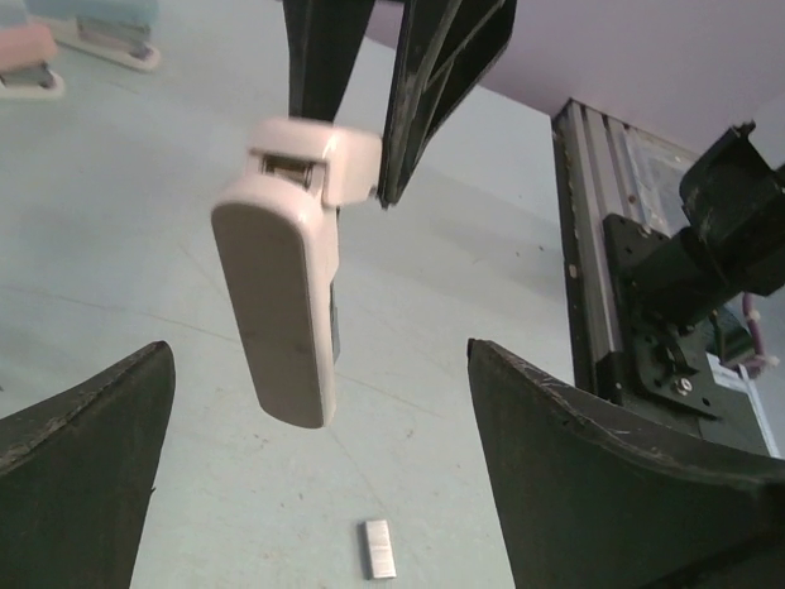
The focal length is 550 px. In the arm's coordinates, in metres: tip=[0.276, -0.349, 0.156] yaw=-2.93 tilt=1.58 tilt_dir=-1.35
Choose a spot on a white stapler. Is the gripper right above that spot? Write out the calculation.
White stapler: at (310, 175)
Where the gripper would land: (314, 364)
Offset right in the image ≈ -0.014 m
Offset up in the image ≈ 0.026 m
Image right, in the arm's axes = (cos(yaw), sin(yaw)) = (cos(-2.93), sin(-2.93)) = (-0.978, -0.210)
Image up, in the arm's axes = (-sin(yaw), cos(yaw)) = (0.210, -0.978)
Move = offset right × image right + offset up × image up = -0.014 × (-0.978, -0.210) + 0.026 × (0.210, -0.978) = (0.019, -0.022) m
New position = tip + move = (0.276, -0.349) + (0.019, -0.022) = (0.295, -0.371) m
Distance to move = √(0.019² + (-0.022)²) = 0.029 m
Lined up (within 0.02 m)? 0.029 ≥ 0.02, so no
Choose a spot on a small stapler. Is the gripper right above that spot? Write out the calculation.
Small stapler: at (97, 17)
Where the gripper would land: (314, 364)
Offset right in the image ≈ -0.153 m
Offset up in the image ≈ 0.346 m
Image right, in the arm's axes = (cos(yaw), sin(yaw)) = (cos(-2.93), sin(-2.93)) = (-0.978, -0.210)
Image up, in the arm's axes = (-sin(yaw), cos(yaw)) = (0.210, -0.978)
Move = offset right × image right + offset up × image up = -0.153 × (-0.978, -0.210) + 0.346 × (0.210, -0.978) = (0.222, -0.306) m
New position = tip + move = (0.276, -0.349) + (0.222, -0.306) = (0.498, -0.655) m
Distance to move = √(0.222² + (-0.306)²) = 0.378 m
Lined up (within 0.02 m)? 0.378 ≥ 0.02, so no
